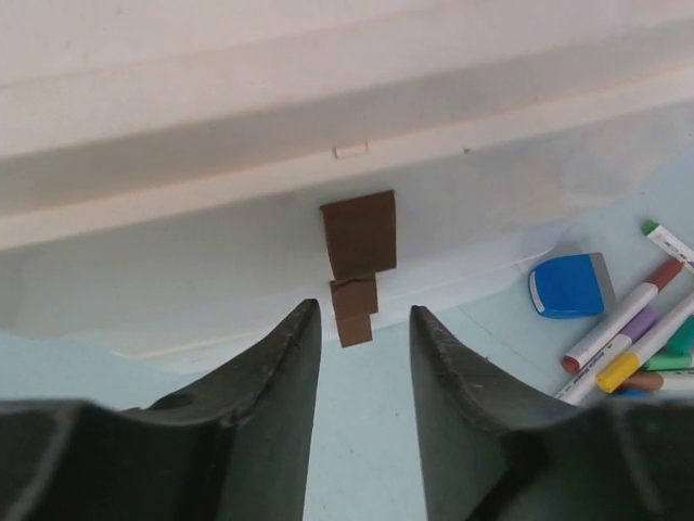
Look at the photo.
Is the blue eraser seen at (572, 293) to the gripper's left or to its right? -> Right.
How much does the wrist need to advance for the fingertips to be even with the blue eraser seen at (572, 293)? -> Approx. 0.107 m.
